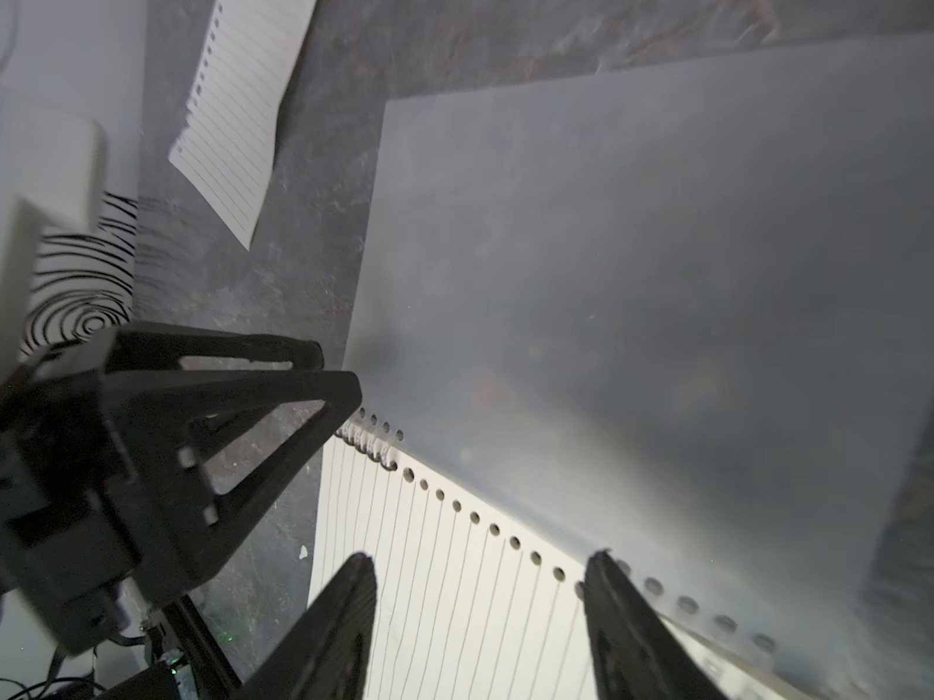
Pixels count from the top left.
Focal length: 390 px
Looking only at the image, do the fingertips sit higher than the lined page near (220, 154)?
no
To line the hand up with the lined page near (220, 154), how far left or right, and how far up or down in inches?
7.8 inches to the left; 3.1 inches up
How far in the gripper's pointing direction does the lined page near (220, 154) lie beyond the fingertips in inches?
10.4 inches
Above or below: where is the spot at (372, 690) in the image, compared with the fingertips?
below
